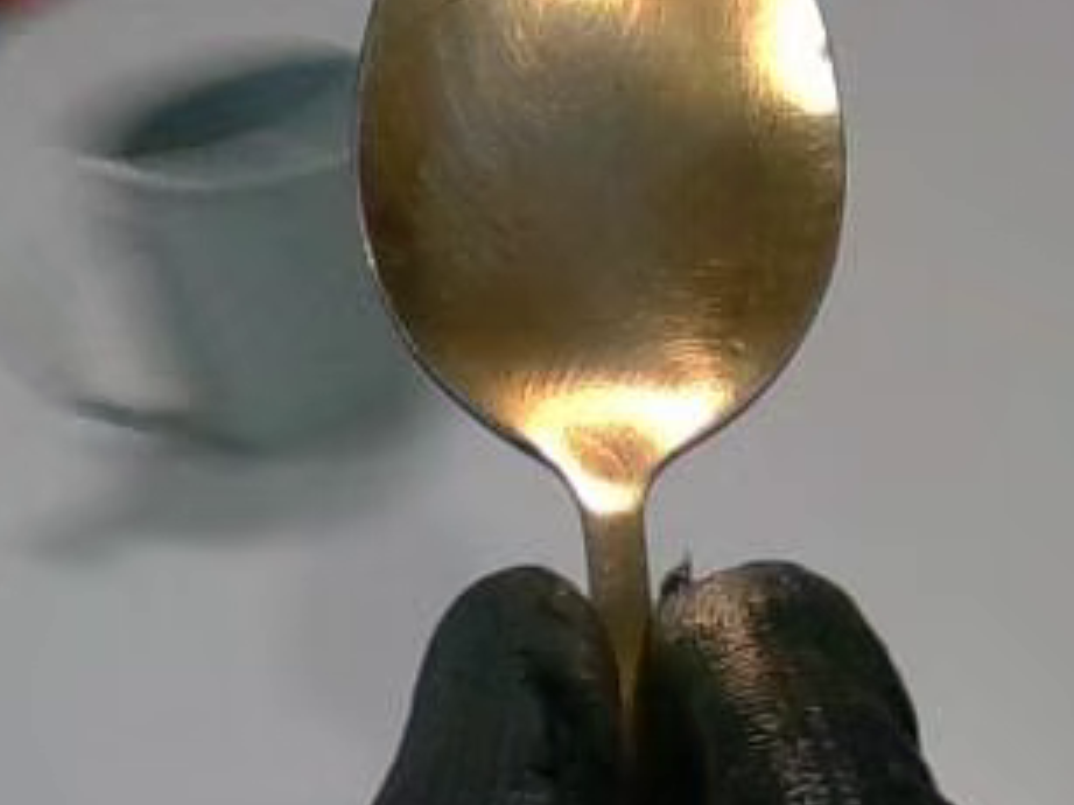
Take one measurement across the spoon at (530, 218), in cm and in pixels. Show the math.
True size ~ 4.0 cm
Edges: (365, 218), (837, 218)
Size in the image = 837 - 365 = 472 px
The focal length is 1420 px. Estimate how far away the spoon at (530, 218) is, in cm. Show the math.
Depth = focal length * true size / size in the image = 1420 * 4.0 / 472 = 12.0 cm
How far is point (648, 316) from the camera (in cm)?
11.9
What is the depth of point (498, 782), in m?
0.071
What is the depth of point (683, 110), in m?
0.119
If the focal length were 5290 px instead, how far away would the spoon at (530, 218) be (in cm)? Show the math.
Depth = focal length * true size / size in the image = 5290 * 4.0 / 472 = 44.8 cm
